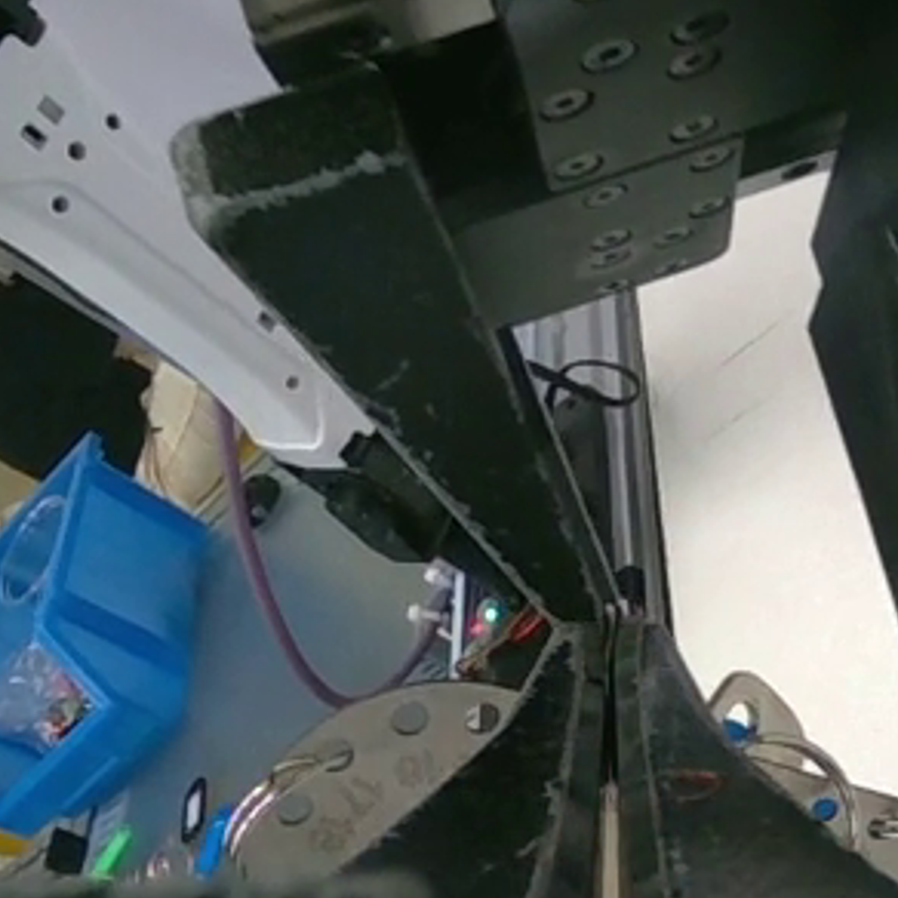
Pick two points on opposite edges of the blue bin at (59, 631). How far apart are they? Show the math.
Actual size ≈ 26.0 cm
Edge pixels: (14, 835), (133, 479)
Size in pixels = √((133 - 14)² + (835 - 479)²) = 375 px
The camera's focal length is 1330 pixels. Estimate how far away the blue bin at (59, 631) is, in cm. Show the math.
Distance from the camera = focal length × actual size / size in pixels = 1330 × 26.0 / 375 = 92.2 cm
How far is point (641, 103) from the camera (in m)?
0.151
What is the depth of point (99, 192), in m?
0.468
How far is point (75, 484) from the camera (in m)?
0.936
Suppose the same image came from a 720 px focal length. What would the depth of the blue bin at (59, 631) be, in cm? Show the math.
Distance from the camera = focal length × actual size / size in pixels = 720 × 26.0 / 375 = 49.9 cm
